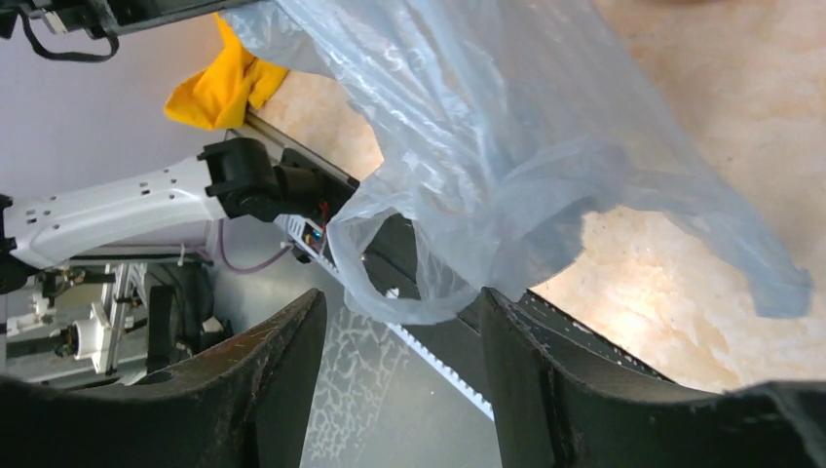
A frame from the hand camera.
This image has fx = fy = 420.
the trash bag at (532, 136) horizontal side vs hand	right
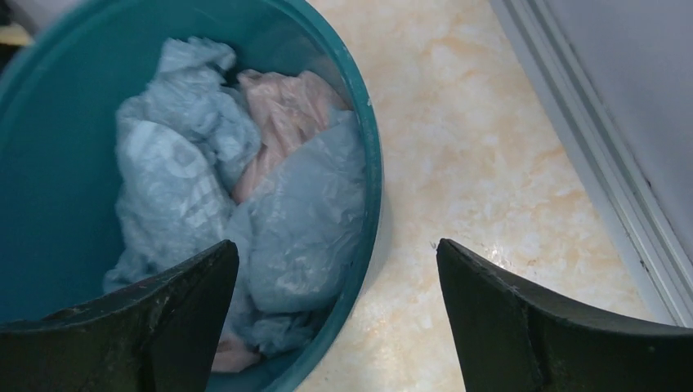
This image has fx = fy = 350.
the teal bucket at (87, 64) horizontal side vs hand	left
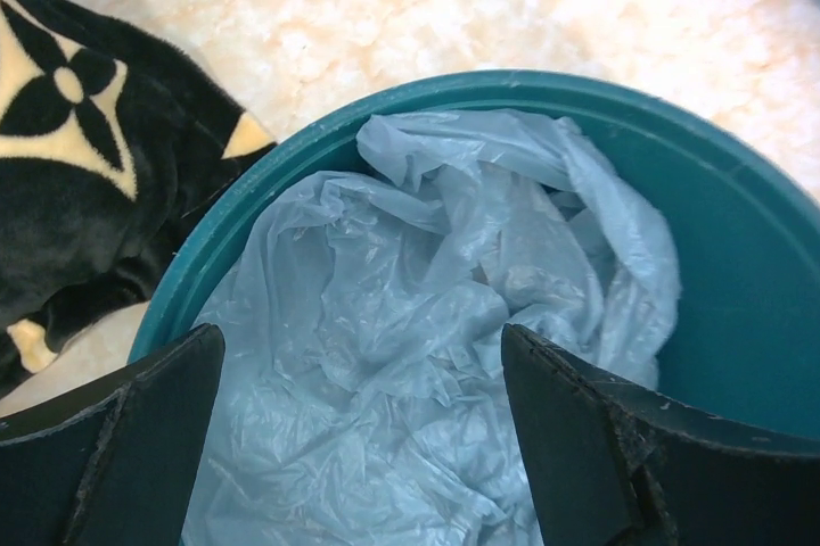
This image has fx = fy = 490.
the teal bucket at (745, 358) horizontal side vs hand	right
